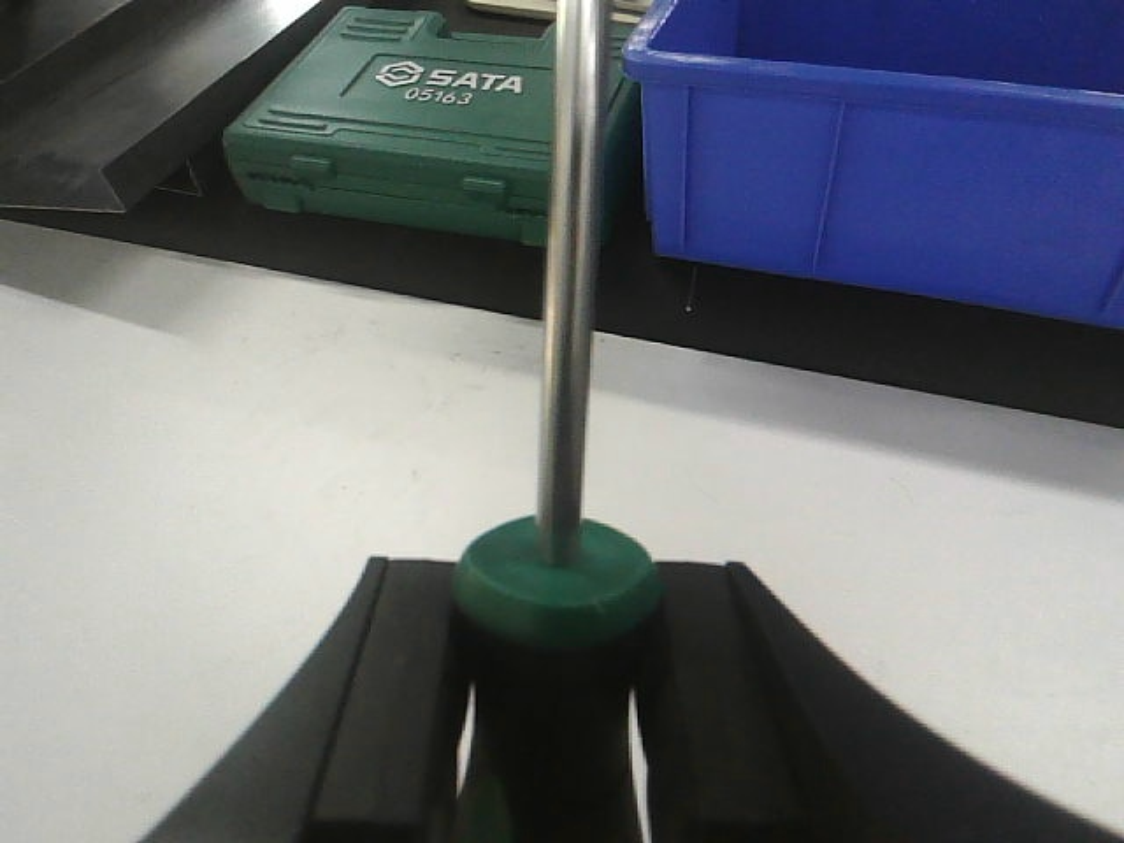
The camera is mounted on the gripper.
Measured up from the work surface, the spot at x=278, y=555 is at 0 cm.
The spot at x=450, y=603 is 40 cm above the work surface.
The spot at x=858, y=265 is 7 cm above the work surface.
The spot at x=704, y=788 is 41 cm above the work surface.
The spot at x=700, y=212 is 9 cm above the work surface.
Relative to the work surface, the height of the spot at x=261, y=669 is 0 cm.
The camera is 48 cm above the work surface.
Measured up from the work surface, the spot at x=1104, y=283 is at 8 cm.
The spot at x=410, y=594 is 40 cm above the work surface.
